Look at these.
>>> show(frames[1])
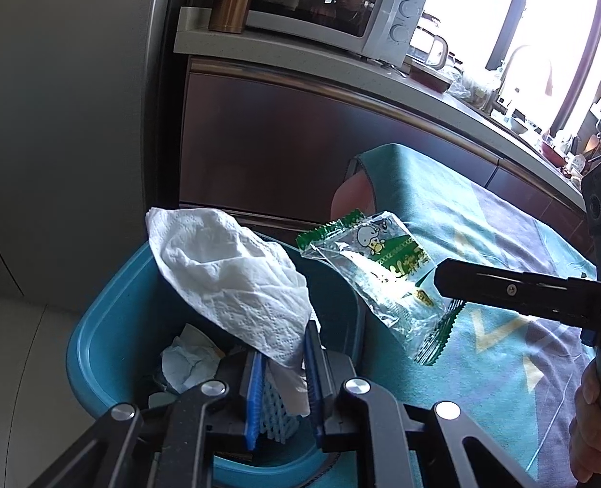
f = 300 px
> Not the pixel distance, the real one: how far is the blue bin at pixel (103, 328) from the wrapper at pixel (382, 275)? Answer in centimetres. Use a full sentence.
The blue bin at pixel (103, 328) and the wrapper at pixel (382, 275) are 19.1cm apart.
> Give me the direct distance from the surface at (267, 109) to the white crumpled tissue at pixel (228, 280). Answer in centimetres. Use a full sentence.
The distance of the surface at (267, 109) from the white crumpled tissue at pixel (228, 280) is about 46.4cm.
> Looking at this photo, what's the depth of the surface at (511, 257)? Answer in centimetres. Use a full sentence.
Judging by eye, the surface at (511, 257) is 29.1cm from the camera.
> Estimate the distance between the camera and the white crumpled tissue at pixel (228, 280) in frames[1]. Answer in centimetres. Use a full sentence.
The scene depth at the white crumpled tissue at pixel (228, 280) in frames[1] is 10.4cm.
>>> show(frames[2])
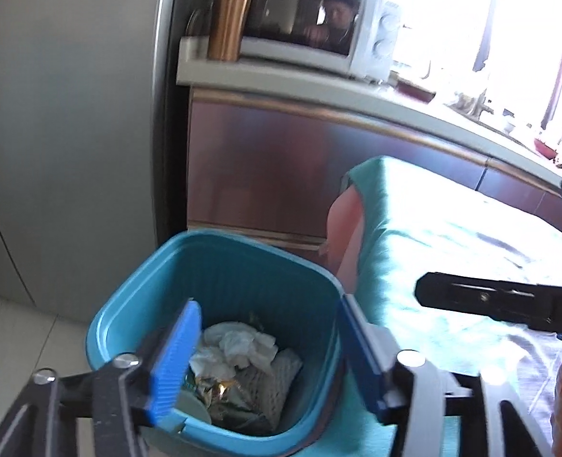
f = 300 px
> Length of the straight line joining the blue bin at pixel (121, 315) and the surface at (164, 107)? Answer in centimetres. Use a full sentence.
The straight-line distance between the blue bin at pixel (121, 315) and the surface at (164, 107) is 40.0cm.
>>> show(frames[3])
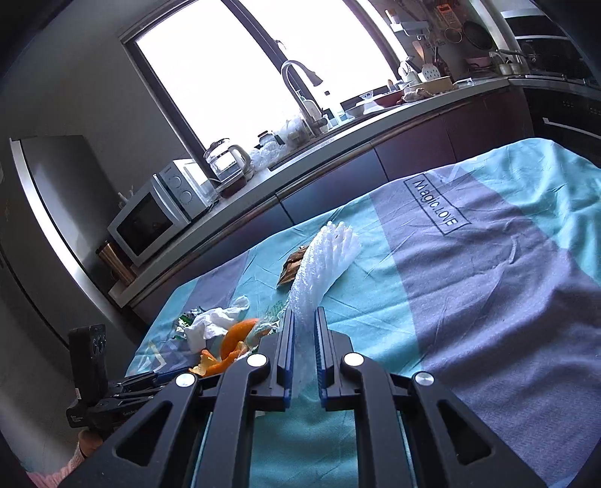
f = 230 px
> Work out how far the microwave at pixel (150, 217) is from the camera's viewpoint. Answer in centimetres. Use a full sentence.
Relative to the camera, the microwave at pixel (150, 217) sits at a depth of 77.6cm.
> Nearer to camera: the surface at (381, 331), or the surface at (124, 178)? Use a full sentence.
Out of the surface at (381, 331) and the surface at (124, 178), closest to the camera is the surface at (381, 331).
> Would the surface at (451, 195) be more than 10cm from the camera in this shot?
yes
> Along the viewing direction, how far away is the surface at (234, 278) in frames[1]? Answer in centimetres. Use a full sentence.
The camera is separated from the surface at (234, 278) in frames[1] by 10.5cm.
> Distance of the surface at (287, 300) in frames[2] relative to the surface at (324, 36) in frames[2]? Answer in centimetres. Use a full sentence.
From the surface at (324, 36) in frames[2] to the surface at (287, 300) in frames[2] it is 61.6cm.
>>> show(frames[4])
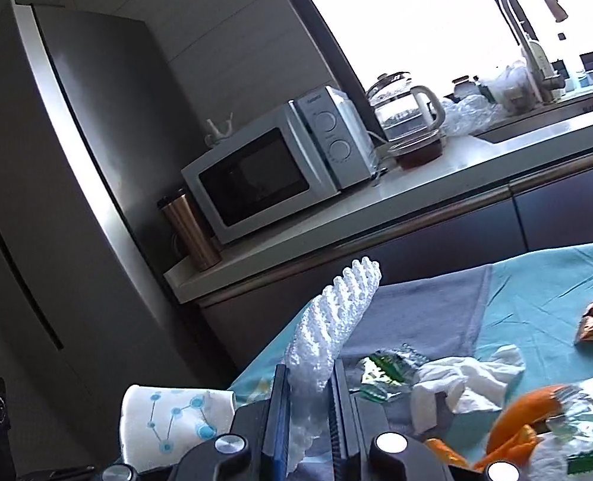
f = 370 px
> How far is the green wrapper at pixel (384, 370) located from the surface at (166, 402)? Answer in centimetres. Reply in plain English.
Straight-line distance, the green wrapper at pixel (384, 370) to the surface at (166, 402): 19.7cm.
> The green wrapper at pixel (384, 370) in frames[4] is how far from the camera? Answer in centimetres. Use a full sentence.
Relative to the camera, the green wrapper at pixel (384, 370) in frames[4] sits at a depth of 31.0cm.
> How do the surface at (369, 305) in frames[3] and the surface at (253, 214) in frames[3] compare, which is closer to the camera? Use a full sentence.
Of the surface at (253, 214) in frames[3] and the surface at (369, 305) in frames[3], the one nearer the lens is the surface at (369, 305) in frames[3].
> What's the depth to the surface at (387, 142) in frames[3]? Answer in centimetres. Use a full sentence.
From the lens, the surface at (387, 142) in frames[3] is about 63.1cm away.
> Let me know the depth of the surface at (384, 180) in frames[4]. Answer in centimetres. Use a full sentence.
Relative to the camera, the surface at (384, 180) in frames[4] sits at a depth of 82.0cm.
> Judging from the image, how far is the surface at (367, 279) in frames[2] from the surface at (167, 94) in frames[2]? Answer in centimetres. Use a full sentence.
A straight line from the surface at (367, 279) in frames[2] to the surface at (167, 94) in frames[2] would be 46.1cm long.
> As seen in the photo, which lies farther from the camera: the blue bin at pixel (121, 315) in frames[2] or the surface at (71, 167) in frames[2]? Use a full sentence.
Of the blue bin at pixel (121, 315) in frames[2] and the surface at (71, 167) in frames[2], the camera is farther from the surface at (71, 167) in frames[2].
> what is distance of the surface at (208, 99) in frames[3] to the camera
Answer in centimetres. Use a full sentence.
Along the camera's viewing axis, the surface at (208, 99) in frames[3] is 101.2cm out.
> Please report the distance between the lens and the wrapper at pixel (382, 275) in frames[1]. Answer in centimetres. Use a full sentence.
Looking through the camera, the wrapper at pixel (382, 275) in frames[1] is about 13.1cm away.
